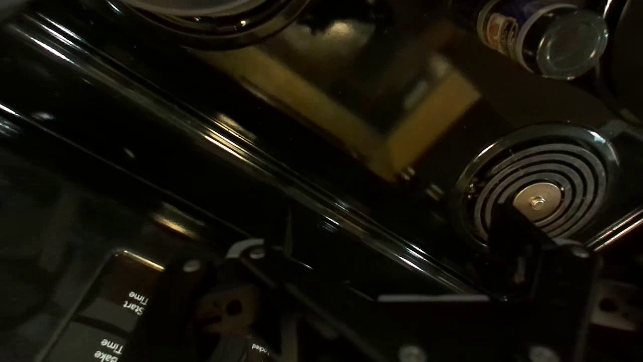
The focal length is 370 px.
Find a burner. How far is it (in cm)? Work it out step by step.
Location: (545, 170)
Endpoints: (456, 191), (614, 175)
Apparent size = sqrt((614 - 456)^2 + (191 - 175)^2) = 159 px
Actual size ≈ 17.6 cm
Distance from the camera = focal length * actual size / apparent size = 370 * 17.6 / 159 = 41.0 cm
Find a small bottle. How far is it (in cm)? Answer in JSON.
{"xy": [550, 34], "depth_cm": 22.9}
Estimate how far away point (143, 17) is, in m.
0.33
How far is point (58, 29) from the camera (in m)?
0.33
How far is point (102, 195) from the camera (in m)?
0.24
